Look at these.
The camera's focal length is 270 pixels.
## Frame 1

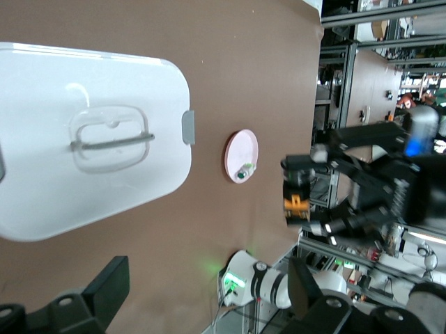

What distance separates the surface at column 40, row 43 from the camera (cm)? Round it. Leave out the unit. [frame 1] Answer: 43
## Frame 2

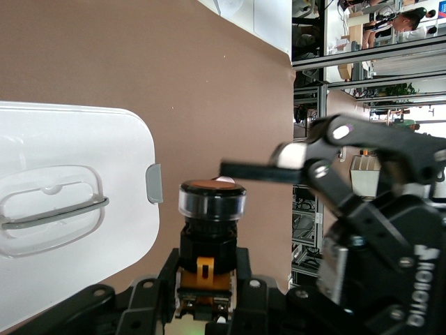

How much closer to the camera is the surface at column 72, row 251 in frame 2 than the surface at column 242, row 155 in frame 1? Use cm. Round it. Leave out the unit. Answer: 60
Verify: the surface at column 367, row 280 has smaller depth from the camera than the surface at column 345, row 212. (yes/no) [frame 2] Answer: Yes
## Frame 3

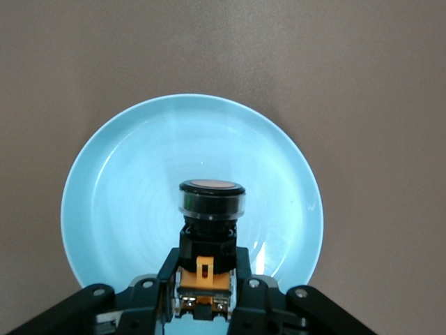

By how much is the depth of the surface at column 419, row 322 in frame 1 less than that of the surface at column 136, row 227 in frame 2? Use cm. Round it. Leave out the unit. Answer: 32
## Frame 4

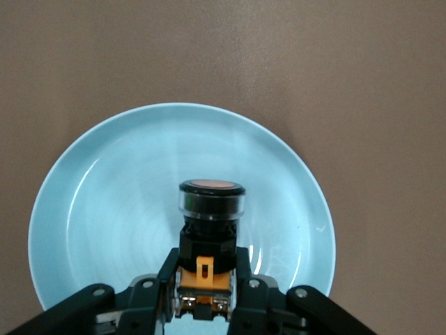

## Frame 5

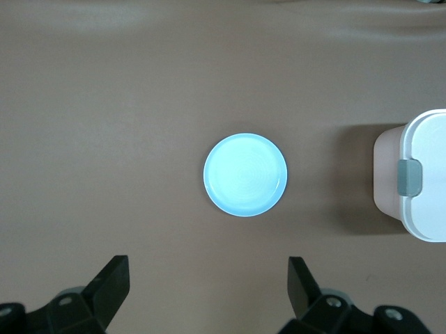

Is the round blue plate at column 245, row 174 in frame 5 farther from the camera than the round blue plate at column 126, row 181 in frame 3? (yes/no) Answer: Yes
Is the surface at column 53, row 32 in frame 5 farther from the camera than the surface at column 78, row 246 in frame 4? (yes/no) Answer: Yes
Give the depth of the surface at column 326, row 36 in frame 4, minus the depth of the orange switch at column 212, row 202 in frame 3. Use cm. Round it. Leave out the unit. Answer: 3
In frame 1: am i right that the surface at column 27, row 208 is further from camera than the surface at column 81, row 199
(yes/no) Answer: No
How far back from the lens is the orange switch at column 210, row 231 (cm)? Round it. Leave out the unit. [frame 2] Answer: 14
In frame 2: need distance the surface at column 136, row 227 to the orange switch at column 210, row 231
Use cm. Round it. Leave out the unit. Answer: 31
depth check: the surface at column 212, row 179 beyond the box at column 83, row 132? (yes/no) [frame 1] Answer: Yes
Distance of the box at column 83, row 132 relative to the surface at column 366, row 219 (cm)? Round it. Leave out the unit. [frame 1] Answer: 37
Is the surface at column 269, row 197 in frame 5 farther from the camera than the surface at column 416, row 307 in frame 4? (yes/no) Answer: Yes
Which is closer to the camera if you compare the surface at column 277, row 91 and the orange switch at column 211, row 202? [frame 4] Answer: orange switch at column 211, row 202
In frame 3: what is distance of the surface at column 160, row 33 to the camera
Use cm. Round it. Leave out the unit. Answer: 19
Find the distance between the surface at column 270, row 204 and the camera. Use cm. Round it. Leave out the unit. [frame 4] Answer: 17
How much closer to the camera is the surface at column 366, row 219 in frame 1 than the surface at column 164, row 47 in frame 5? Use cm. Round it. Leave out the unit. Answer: 31
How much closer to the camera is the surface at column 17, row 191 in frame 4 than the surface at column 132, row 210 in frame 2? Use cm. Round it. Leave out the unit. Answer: 23
